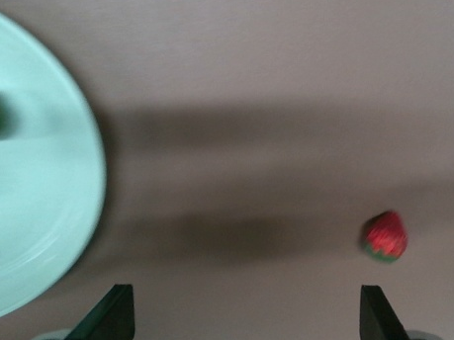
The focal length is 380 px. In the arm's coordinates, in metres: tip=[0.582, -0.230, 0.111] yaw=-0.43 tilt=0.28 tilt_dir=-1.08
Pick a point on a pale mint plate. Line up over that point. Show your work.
Pale mint plate: at (26, 215)
Spot straight below the gripper: (221, 197)
Offset right in the picture ≈ -0.122 m
Offset up in the picture ≈ 0.005 m, after correcting for the viewing angle (in raw pixels, the point is below the landing spot)
Picture right, in the arm's axes = (cos(yaw), sin(yaw)) = (cos(-0.43), sin(-0.43)) = (0.909, -0.417)
Picture up, in the arm's axes = (-sin(yaw), cos(yaw)) = (0.417, 0.909)
Move = offset right × picture right + offset up × picture up = -0.122 × (0.909, -0.417) + 0.005 × (0.417, 0.909) = (-0.109, 0.055) m
Goal = tip + move = (0.582, -0.230) + (-0.109, 0.055) = (0.473, -0.175) m
Distance to move = √((-0.109)² + 0.055²) = 0.122 m
Lined up before the move (within 0.02 m)? 0.122 ≥ 0.02, so no
